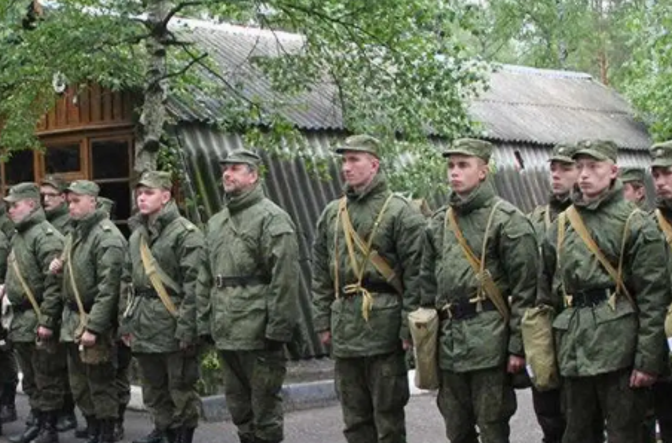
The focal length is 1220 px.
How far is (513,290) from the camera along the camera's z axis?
6965 mm

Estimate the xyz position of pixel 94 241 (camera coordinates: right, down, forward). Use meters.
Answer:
(-1.89, 0.15, 9.43)

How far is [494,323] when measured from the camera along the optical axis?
22.6ft

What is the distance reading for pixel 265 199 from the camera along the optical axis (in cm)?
839

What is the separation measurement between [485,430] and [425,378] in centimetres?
44

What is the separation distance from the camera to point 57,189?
418 inches

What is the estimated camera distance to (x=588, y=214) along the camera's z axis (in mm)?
6723

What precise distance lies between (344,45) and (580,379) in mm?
5615

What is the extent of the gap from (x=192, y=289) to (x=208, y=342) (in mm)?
446

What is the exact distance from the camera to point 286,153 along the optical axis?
12.5 m

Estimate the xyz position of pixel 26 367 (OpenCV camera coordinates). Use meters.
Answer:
(-2.59, 1.22, 9.97)

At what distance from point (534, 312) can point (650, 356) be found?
2.23ft

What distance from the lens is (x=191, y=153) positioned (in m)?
13.7

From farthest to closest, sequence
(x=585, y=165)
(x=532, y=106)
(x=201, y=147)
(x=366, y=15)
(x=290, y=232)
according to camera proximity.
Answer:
(x=532, y=106)
(x=201, y=147)
(x=366, y=15)
(x=290, y=232)
(x=585, y=165)

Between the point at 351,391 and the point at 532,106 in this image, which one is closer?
the point at 351,391

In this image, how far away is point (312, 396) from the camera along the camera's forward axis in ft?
40.4

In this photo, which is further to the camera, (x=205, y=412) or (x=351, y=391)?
(x=205, y=412)

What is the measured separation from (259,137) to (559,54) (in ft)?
84.3

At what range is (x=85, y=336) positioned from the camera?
359 inches

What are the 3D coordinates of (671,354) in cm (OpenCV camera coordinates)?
(173, 70, 651)

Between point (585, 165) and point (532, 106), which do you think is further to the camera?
point (532, 106)

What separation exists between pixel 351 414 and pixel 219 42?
10.1 meters

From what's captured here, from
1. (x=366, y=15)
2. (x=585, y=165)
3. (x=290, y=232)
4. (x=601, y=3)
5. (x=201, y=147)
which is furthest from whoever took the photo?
(x=601, y=3)
